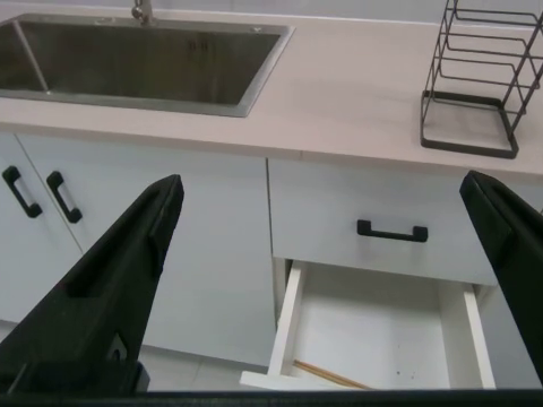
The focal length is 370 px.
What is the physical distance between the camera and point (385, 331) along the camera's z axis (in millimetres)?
709

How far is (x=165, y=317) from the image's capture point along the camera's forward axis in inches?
33.14

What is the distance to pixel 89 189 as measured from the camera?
2.032 feet

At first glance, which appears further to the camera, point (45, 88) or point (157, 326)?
point (45, 88)

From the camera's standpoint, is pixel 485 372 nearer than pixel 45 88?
Yes

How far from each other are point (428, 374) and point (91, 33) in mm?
1038

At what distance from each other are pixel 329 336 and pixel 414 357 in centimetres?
16.1

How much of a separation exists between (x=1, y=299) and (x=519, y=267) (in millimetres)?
1136

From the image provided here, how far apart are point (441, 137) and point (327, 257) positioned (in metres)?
0.254

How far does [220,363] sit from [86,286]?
0.996 m

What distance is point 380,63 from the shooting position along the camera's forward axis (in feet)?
2.222

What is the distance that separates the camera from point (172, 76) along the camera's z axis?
3.082 ft

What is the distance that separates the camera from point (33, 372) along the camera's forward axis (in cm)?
6.7

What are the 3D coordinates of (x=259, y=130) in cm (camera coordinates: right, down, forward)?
(-1.5, -9.8, 50.5)

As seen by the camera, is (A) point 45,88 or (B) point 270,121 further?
(A) point 45,88

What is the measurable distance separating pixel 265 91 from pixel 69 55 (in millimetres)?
639

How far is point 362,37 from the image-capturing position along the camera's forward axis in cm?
79.2

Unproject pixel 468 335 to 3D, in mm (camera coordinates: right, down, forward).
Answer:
(317, 212, 575)

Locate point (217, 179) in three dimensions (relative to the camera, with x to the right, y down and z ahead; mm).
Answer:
(-76, -35, 544)

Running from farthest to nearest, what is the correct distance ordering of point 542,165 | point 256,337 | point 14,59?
point 14,59 > point 256,337 > point 542,165

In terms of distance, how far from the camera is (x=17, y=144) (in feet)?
1.934

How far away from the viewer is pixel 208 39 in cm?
86.3

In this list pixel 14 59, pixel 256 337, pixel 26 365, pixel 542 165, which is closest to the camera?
pixel 26 365
